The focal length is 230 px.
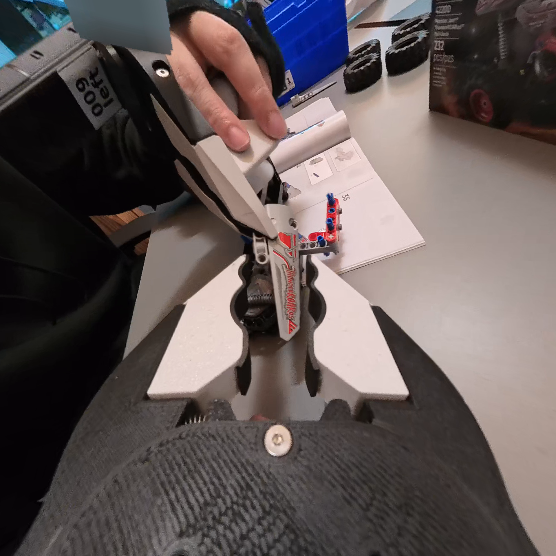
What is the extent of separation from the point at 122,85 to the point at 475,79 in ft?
0.900

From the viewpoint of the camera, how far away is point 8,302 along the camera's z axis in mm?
237

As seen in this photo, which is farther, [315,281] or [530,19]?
[530,19]

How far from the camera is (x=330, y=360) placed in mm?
71

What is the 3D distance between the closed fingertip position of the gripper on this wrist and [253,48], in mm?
139

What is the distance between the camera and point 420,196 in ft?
0.654

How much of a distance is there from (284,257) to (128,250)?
561mm

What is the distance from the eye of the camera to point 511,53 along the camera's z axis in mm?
166

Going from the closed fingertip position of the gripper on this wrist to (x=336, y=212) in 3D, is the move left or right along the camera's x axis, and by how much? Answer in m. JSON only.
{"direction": "right", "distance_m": 0.046}

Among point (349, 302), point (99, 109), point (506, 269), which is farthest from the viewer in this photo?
point (99, 109)

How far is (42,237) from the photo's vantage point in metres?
0.278

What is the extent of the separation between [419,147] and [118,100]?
267 mm

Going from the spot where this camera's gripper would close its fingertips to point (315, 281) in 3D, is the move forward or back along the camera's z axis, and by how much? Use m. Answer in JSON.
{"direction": "back", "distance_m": 0.046}

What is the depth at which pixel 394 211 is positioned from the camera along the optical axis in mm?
203

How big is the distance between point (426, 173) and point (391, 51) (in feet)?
0.830

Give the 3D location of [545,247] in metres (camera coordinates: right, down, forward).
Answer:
(0.158, -0.018, 0.138)

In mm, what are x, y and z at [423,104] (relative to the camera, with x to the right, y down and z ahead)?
(168, -201, 270)

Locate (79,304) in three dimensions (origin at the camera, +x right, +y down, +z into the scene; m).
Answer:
(-0.258, 0.034, 0.303)

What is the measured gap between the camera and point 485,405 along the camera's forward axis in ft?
0.370

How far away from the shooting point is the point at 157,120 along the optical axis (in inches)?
5.87

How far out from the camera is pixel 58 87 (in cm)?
13.8

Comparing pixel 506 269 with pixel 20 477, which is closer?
pixel 506 269

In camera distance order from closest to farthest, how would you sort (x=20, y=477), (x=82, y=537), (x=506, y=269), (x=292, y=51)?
(x=82, y=537) < (x=506, y=269) < (x=20, y=477) < (x=292, y=51)

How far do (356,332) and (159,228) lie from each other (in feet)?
1.388

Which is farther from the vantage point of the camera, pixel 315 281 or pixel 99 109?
pixel 99 109

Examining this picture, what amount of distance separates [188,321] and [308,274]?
0.066 metres

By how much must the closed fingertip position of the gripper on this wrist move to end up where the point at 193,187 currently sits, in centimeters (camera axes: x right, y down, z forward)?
(-6.6, -5.6, 2.9)
